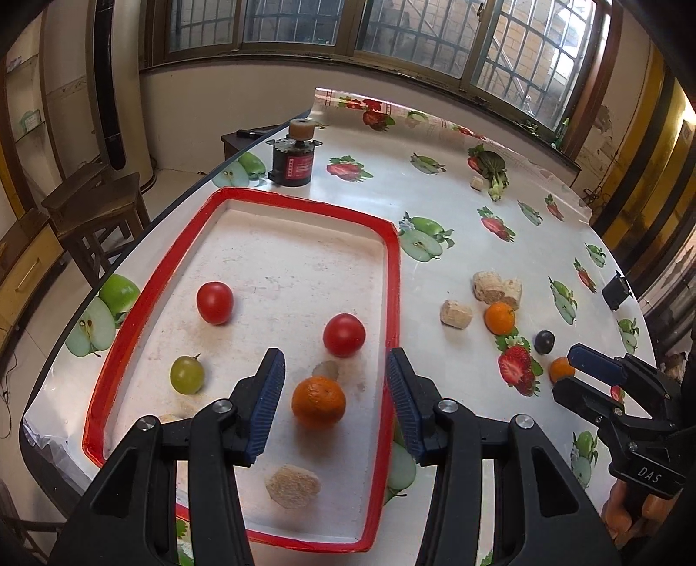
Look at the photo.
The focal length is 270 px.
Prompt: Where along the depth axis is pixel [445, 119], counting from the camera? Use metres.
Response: Close to 1.047 metres.

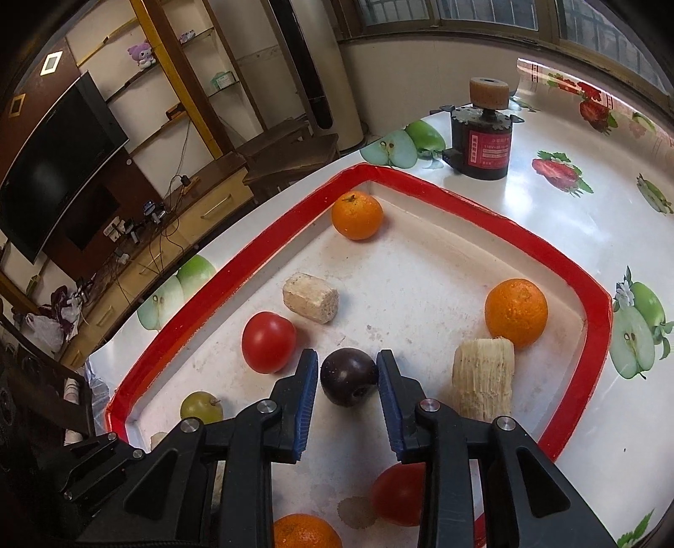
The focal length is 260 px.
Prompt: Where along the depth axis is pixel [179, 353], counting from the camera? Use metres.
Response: Close to 0.160 metres.

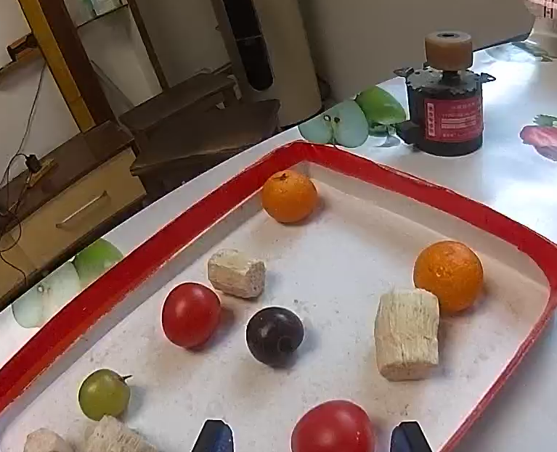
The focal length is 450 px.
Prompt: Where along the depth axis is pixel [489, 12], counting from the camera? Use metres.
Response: Close to 1.248 metres.

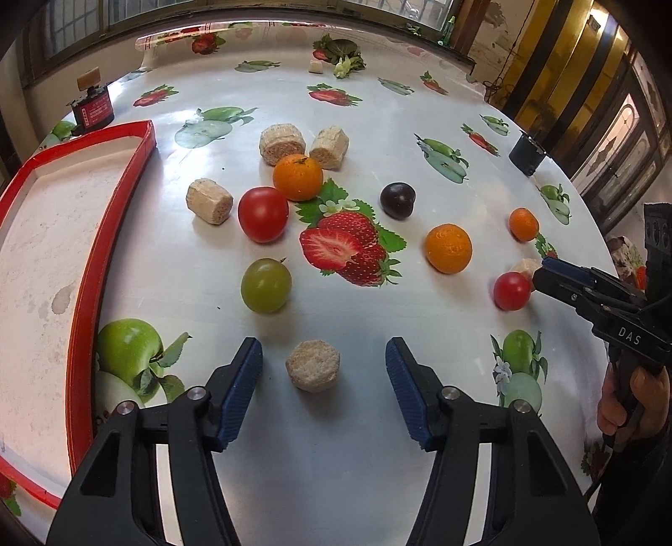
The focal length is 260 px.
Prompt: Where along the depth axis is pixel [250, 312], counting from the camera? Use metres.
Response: Close to 0.134 metres.

